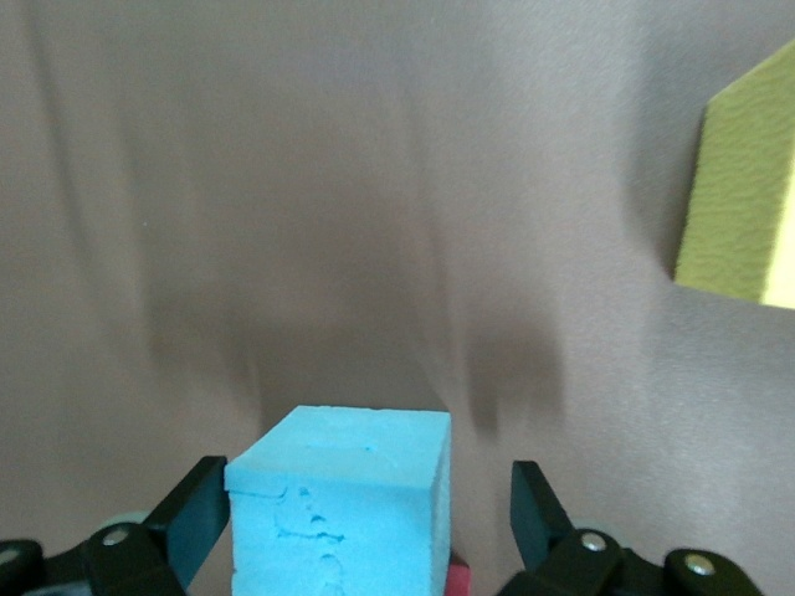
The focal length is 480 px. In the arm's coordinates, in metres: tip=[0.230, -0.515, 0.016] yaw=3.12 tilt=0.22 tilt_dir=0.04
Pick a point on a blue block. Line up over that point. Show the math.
Blue block: pixel (340, 493)
Where the gripper would land: (371, 485)
Error right in the image ≈ 0.002 m
Error up in the image ≈ 0.014 m
Image right, in the arm's axes = (cos(yaw), sin(yaw)) = (cos(3.12), sin(3.12)) = (-1.000, 0.022)
Image up, in the arm's axes = (-sin(yaw), cos(yaw)) = (-0.022, -1.000)
Move = error right · image right + error up · image up = 0.002 · (-1.000, 0.022) + 0.014 · (-0.022, -1.000) = (-0.002, -0.014) m
Goal = tip + move = (0.230, -0.515) + (-0.002, -0.014) = (0.228, -0.529) m
Distance to move = √((-0.002)² + (-0.014)²) = 0.014 m
Lined up already (within 0.02 m)? 0.014 < 0.02, so yes
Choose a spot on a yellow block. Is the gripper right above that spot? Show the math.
Yellow block: pixel (738, 245)
Where the gripper would land: (371, 485)
Error right in the image ≈ 0.101 m
Error up in the image ≈ 0.079 m
Image right, in the arm's axes = (cos(yaw), sin(yaw)) = (cos(3.12), sin(3.12)) = (-1.000, 0.022)
Image up, in the arm's axes = (-sin(yaw), cos(yaw)) = (-0.022, -1.000)
Move = error right · image right + error up · image up = 0.101 · (-1.000, 0.022) + 0.079 · (-0.022, -1.000) = (-0.103, -0.077) m
Goal = tip + move = (0.230, -0.515) + (-0.103, -0.077) = (0.127, -0.592) m
Distance to move = √((-0.103)² + (-0.077)²) = 0.129 m
Lined up (within 0.02 m)? 0.129 ≥ 0.02, so no
